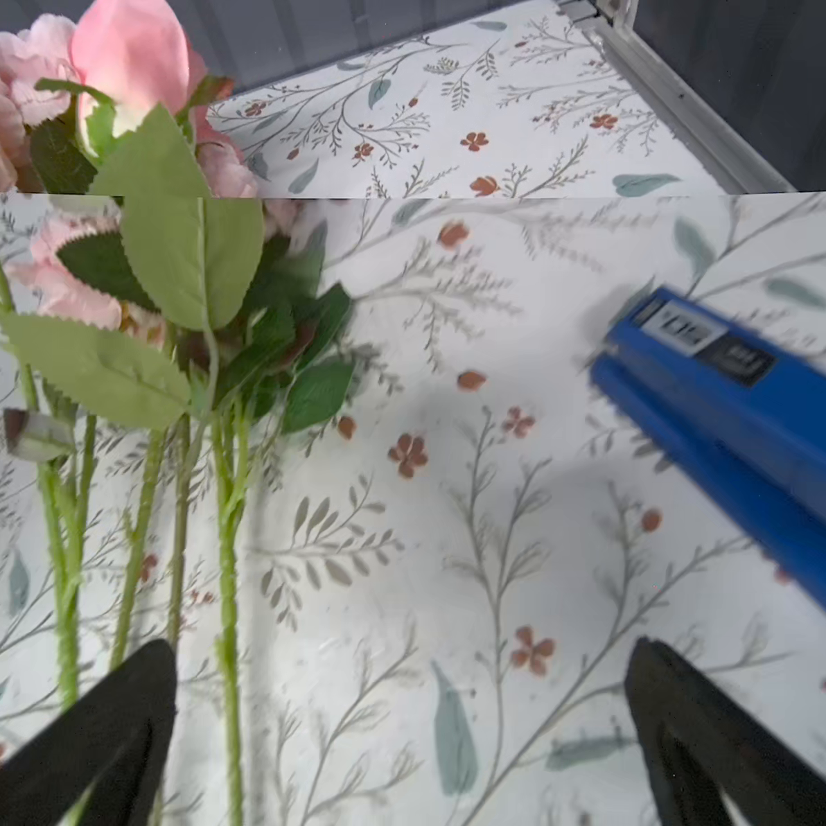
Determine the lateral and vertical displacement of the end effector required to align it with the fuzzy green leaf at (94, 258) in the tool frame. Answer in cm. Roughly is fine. left by 11 cm, up by 6 cm
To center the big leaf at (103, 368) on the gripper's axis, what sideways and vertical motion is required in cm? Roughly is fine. left by 11 cm, up by 2 cm
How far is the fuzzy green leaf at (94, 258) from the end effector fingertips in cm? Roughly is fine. 17 cm
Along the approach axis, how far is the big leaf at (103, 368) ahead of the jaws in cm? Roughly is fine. 9 cm
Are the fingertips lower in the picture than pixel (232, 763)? no
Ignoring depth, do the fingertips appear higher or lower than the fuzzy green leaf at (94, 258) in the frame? lower
